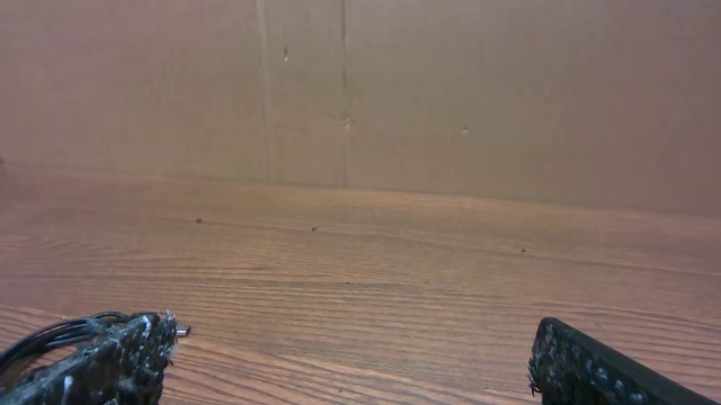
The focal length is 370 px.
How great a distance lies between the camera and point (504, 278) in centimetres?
41.4

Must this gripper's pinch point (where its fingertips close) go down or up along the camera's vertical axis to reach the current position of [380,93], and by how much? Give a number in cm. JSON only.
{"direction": "up", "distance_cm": 20.6}

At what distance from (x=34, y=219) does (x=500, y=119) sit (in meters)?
0.747

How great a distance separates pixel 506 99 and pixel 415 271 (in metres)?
0.307

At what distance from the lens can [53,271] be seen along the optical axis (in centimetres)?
44.4

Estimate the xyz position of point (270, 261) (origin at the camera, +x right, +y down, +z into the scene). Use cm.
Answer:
(-10.7, 7.6, 45.4)

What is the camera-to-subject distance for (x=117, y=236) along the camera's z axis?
1.701 feet

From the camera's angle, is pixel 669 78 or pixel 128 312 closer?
pixel 128 312

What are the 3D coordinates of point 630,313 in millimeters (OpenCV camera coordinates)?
(271, 112, 360)

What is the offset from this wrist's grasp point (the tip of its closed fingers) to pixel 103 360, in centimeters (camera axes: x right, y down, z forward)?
(-4.8, -0.4, -2.6)

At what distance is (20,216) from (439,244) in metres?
0.657

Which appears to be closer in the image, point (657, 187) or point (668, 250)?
point (668, 250)

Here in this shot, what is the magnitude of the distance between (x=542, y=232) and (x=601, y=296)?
134 mm

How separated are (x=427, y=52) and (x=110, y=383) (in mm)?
565

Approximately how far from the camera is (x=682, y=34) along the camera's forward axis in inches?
18.59

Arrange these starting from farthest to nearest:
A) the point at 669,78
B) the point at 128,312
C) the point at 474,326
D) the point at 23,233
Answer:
the point at 23,233 → the point at 669,78 → the point at 128,312 → the point at 474,326

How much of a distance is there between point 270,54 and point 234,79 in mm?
81

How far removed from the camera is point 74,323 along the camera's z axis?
0.343m

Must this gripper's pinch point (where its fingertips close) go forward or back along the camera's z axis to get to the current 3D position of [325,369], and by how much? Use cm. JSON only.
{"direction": "forward", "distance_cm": 21.3}

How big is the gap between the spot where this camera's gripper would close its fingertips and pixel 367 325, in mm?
272

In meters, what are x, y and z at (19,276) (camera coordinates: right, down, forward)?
(-0.406, 0.091, 0.436)

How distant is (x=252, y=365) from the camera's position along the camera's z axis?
31.3 centimetres

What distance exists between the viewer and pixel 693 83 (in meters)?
0.489

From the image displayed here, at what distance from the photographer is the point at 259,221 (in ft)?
1.812

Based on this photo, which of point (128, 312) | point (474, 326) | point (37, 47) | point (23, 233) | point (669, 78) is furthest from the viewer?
point (37, 47)

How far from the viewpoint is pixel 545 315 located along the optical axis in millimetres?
359

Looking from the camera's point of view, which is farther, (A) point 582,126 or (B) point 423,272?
(A) point 582,126
